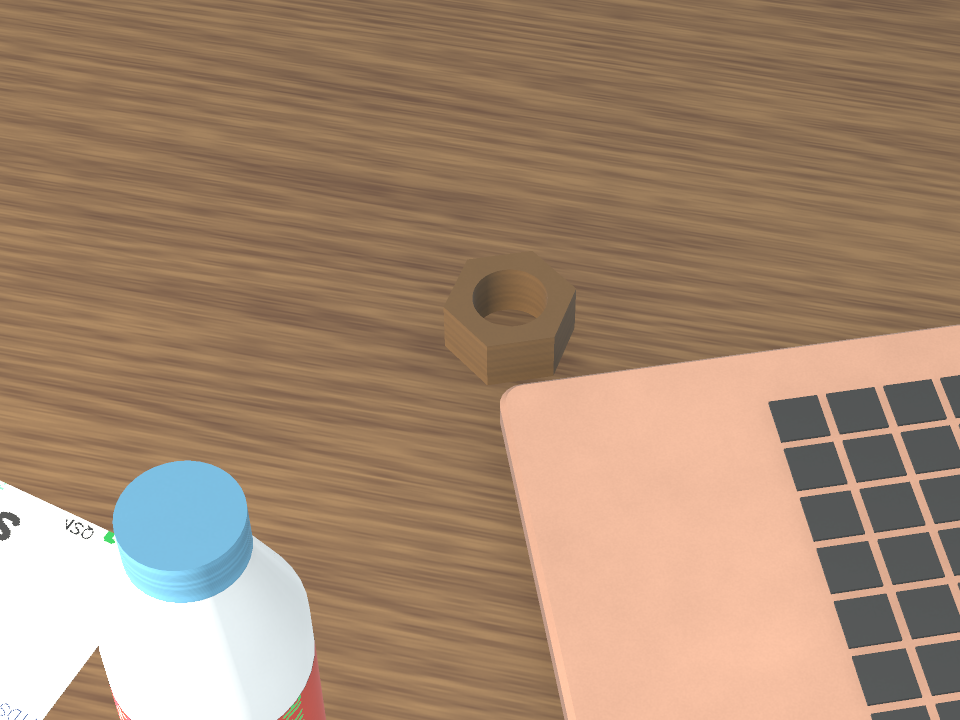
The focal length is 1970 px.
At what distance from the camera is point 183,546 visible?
17.12 inches

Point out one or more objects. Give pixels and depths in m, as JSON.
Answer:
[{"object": "nut", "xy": [509, 291], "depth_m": 0.665}]

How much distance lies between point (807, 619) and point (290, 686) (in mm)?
178

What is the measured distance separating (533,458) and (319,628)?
0.281ft

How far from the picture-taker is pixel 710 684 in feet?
1.857

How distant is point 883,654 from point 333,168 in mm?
272

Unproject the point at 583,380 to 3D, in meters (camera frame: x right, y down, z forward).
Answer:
(0.033, 0.007, 0.637)

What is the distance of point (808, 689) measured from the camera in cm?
56.5

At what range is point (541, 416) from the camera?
2.061 ft

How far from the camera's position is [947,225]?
69.5cm

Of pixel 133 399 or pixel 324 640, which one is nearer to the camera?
pixel 324 640

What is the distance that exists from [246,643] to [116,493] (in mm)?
183

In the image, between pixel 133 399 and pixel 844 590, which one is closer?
pixel 844 590

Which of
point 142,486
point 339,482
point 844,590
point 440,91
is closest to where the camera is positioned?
point 142,486

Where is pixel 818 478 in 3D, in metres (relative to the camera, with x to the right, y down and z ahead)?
(0.105, 0.037, 0.611)

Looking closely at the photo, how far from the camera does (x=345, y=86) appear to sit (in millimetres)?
744

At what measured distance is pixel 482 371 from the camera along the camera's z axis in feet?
2.129

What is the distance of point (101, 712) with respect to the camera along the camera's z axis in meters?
0.576
